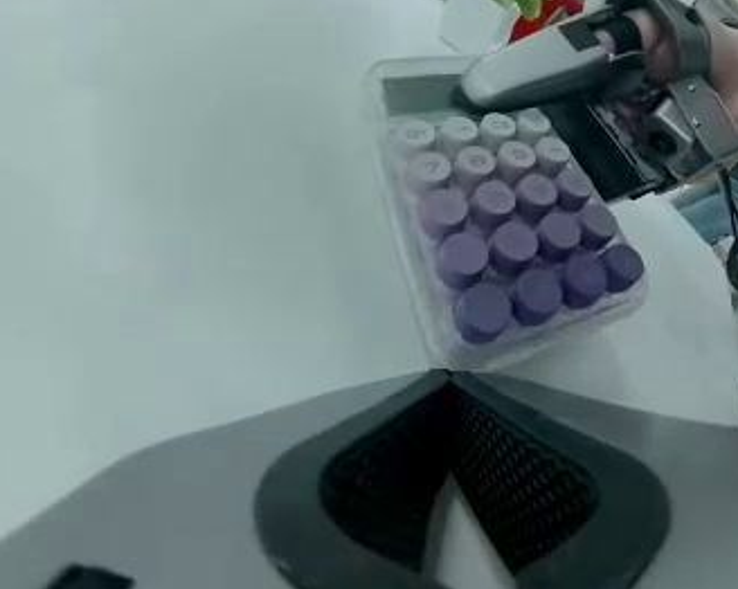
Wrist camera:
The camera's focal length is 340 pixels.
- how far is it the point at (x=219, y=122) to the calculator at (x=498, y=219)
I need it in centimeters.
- Approximately 13.6 cm
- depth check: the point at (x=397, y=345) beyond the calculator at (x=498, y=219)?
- Yes
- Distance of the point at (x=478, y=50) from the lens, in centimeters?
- Approximately 28.0 cm
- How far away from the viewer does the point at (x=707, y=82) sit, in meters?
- Approximately 0.098 m
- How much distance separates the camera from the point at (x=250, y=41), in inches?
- Approximately 7.2 in
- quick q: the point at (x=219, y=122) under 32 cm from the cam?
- Yes
